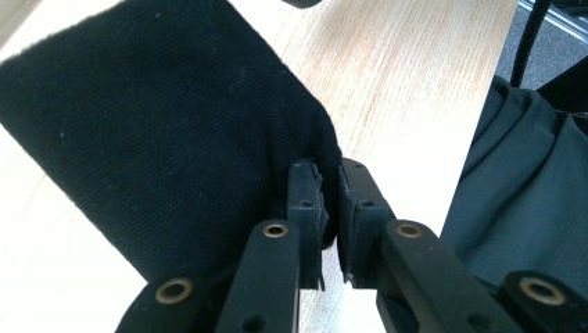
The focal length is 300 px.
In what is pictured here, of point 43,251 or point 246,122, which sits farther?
point 43,251

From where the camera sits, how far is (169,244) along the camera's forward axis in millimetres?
77

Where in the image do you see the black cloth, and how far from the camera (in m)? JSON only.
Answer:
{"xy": [160, 131], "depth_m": 0.073}

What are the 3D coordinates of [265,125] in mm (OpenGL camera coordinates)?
(-8, 12, -87)

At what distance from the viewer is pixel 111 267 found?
111 millimetres

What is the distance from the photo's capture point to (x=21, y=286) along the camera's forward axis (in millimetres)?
105

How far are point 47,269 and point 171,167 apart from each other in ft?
0.251

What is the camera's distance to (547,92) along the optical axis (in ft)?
1.117

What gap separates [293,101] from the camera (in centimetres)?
9.1

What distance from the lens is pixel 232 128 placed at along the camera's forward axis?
0.082 meters

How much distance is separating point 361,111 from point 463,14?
8.2 cm

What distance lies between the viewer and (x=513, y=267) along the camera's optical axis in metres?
0.186

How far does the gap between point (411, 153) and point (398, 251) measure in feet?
0.277

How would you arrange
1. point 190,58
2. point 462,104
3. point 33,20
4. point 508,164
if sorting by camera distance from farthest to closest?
point 508,164 > point 462,104 > point 33,20 > point 190,58

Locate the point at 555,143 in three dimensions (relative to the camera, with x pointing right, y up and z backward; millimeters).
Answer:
(197, 17, -226)

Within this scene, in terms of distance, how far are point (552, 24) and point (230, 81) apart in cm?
145.7

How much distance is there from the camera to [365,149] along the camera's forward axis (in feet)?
0.440

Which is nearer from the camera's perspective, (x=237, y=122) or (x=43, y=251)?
(x=237, y=122)
